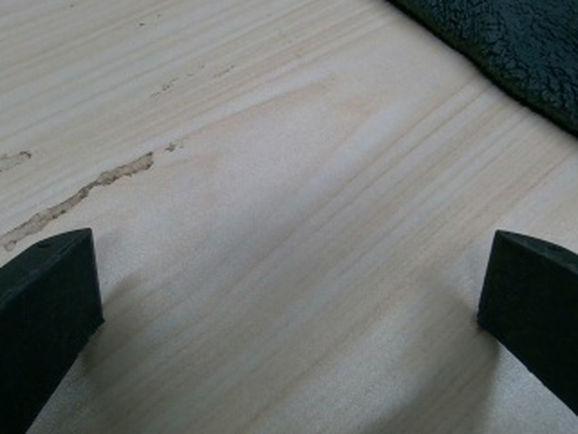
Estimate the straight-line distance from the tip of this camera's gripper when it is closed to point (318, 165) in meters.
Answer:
0.03

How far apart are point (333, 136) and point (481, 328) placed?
0.07 metres

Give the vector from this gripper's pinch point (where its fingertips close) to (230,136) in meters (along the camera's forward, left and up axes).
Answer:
(0.007, 0.018, 0.032)

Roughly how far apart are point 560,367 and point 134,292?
0.293ft

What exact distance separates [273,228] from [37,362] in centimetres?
6.3

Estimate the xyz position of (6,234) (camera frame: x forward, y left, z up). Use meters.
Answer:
(0.101, 0.078, -0.005)

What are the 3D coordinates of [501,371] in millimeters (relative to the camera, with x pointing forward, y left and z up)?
(96, -49, -36)

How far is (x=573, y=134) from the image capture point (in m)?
0.13

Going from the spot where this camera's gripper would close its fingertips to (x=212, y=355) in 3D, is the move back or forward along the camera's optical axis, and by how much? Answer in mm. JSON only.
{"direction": "back", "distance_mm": 22}

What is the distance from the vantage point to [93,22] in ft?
0.46

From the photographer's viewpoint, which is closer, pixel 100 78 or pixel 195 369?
pixel 195 369

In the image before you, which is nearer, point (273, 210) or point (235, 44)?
point (273, 210)

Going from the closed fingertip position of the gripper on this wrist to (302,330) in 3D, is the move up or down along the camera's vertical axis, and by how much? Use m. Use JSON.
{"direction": "down", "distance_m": 0.020}

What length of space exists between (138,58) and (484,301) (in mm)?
130

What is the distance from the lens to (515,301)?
7.8 cm

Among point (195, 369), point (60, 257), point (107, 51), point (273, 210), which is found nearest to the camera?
point (60, 257)

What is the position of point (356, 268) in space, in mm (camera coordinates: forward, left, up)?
(105, -17, -13)

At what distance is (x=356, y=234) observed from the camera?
0.11m

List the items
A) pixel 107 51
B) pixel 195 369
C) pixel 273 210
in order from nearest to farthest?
pixel 195 369, pixel 273 210, pixel 107 51

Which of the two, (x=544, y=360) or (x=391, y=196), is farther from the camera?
(x=391, y=196)

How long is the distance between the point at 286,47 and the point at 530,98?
82 mm

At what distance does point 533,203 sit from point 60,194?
136mm

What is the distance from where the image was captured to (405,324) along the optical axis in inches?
3.90

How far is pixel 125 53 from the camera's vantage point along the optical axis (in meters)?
0.13

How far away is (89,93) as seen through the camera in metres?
0.12

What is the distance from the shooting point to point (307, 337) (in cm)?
9.6

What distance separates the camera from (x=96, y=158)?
0.373 ft
